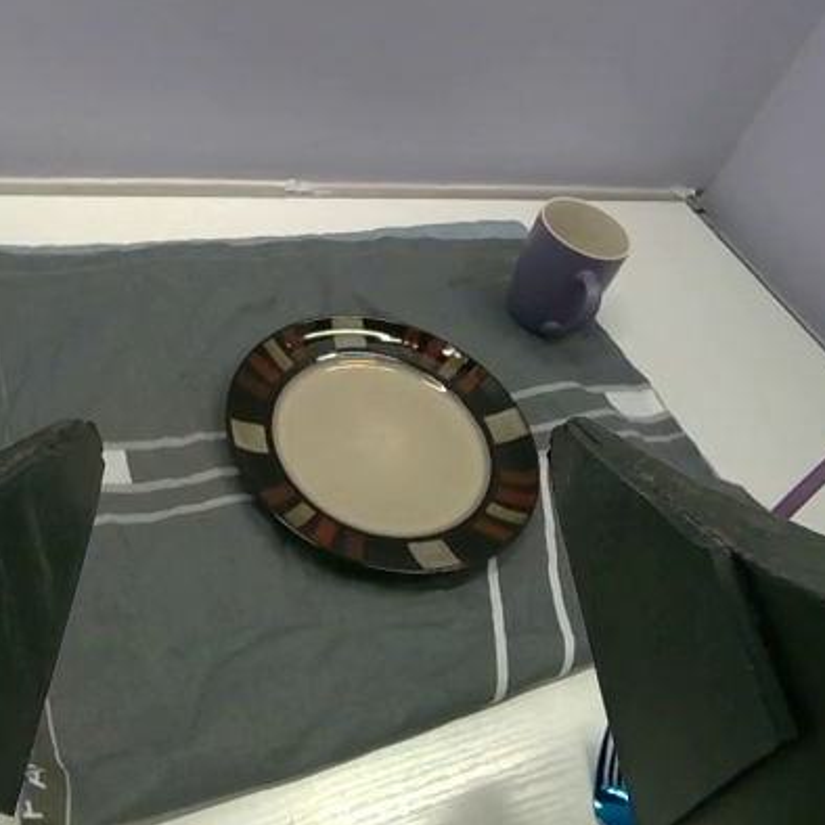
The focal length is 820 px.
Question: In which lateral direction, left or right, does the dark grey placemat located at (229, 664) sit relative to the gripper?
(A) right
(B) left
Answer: (B)

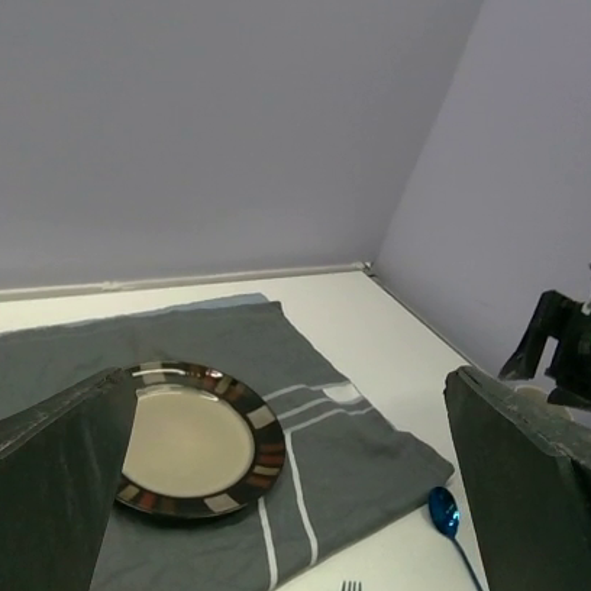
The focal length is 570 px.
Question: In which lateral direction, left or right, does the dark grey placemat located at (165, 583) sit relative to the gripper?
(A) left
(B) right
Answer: (A)

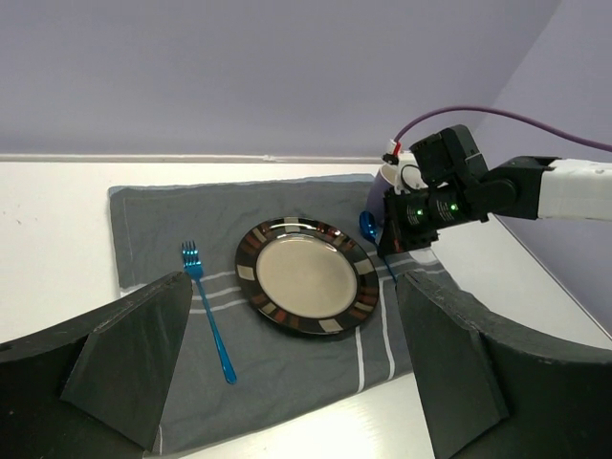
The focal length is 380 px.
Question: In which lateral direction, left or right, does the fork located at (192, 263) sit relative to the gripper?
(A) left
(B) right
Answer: (A)

